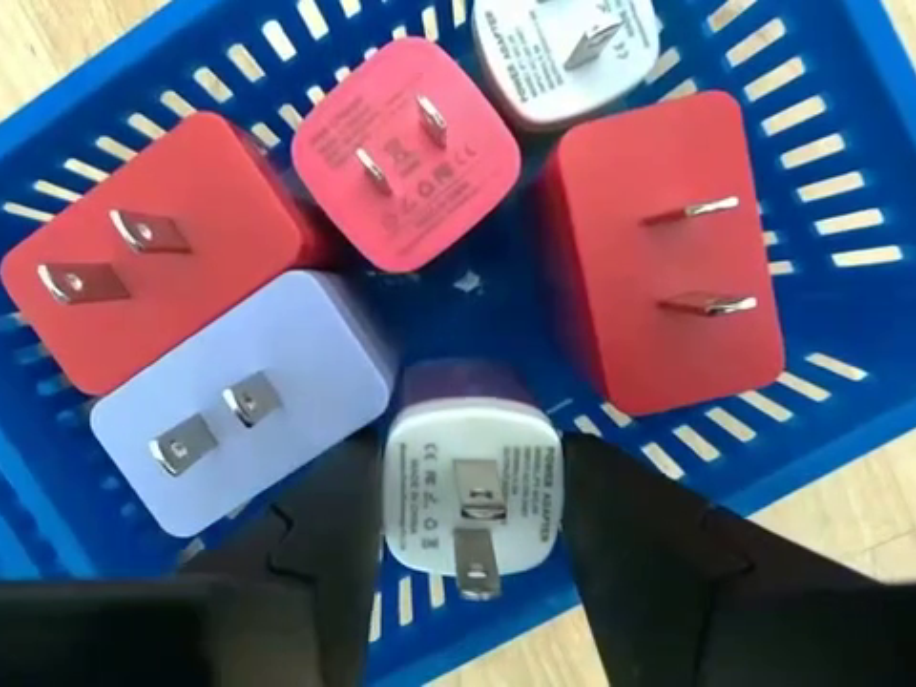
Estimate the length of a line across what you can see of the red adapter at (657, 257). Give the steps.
Physical size ≈ 4.6 cm
Endpoints: (630, 111), (685, 406)
Size in the image = √((685 - 630)² + (406 - 111)²) = 300 px
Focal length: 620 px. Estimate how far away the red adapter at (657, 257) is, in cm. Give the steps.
Distance = focal length × physical size / size in the image = 620 × 4.6 / 300 = 9.5 cm
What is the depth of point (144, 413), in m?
0.102
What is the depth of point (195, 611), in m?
0.035
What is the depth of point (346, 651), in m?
0.073
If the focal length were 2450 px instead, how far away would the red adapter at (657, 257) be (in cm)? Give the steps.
Distance = focal length × physical size / size in the image = 2450 × 4.6 / 300 = 37.6 cm
